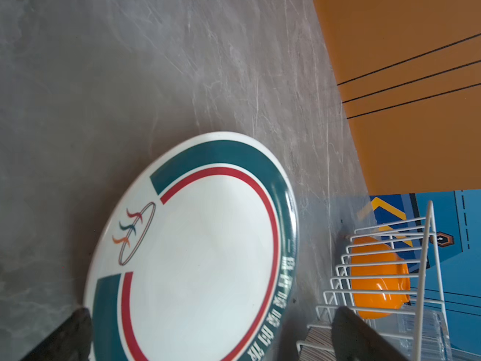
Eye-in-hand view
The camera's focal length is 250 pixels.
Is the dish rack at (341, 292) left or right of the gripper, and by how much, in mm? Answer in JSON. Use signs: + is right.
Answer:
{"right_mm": 185}
